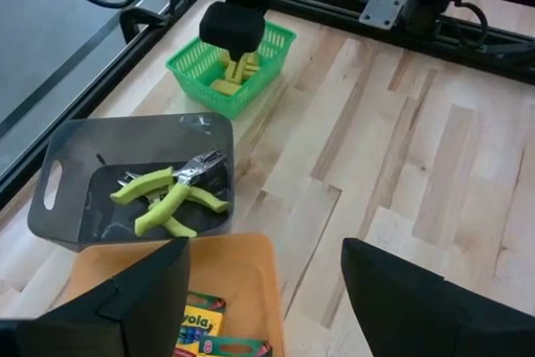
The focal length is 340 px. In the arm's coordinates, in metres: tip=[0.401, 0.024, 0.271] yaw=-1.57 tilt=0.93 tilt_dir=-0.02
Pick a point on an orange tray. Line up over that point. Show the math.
Orange tray: at (233, 270)
Spot straight below the gripper: (243, 355)
Error right in the image ≈ -0.008 m
Error up in the image ≈ 0.083 m
Image right, in the arm's axes = (cos(yaw), sin(yaw)) = (cos(-1.57), sin(-1.57)) = (0.001, -1.000)
Image up, in the arm's axes = (-sin(yaw), cos(yaw)) = (1.000, 0.001)
Move = error right × image right + error up × image up = -0.008 × (0.001, -1.000) + 0.083 × (1.000, 0.001) = (0.083, 0.008) m
Target = tip + move = (0.401, 0.024) + (0.083, 0.008) = (0.484, 0.032) m
Distance to move = √(0.083² + 0.008²) = 0.083 m
Lined up already (within 0.02 m)? 0.083 ≥ 0.02, so no
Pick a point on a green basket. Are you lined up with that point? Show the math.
Green basket: at (196, 67)
Spot straight below the gripper: (243, 355)
Error right in the image ≈ -0.060 m
Error up in the image ≈ 0.356 m
Image right, in the arm's axes = (cos(yaw), sin(yaw)) = (cos(-1.57), sin(-1.57)) = (0.001, -1.000)
Image up, in the arm's axes = (-sin(yaw), cos(yaw)) = (1.000, 0.001)
Move = error right × image right + error up × image up = -0.060 × (0.001, -1.000) + 0.356 × (1.000, 0.001) = (0.356, 0.060) m
Target = tip + move = (0.401, 0.024) + (0.356, 0.060) = (0.757, 0.084) m
Distance to move = √(0.356² + 0.060²) = 0.361 m
Lined up (within 0.02 m)? 0.361 ≥ 0.02, so no
